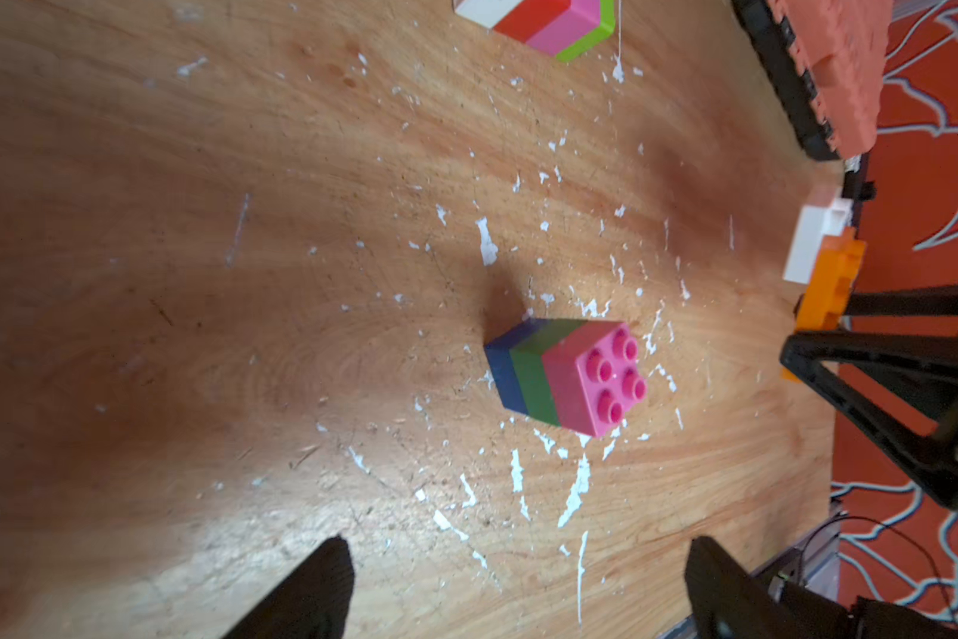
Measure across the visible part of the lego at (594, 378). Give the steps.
Real size ≈ 3.4 cm
Opposite edges: (551, 390), (636, 368)
Size in pixels = sqrt((636 - 551)^2 + (390 - 368)^2) = 88 px
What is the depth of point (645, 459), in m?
0.271
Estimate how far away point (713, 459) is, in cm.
33.4
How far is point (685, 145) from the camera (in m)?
0.288
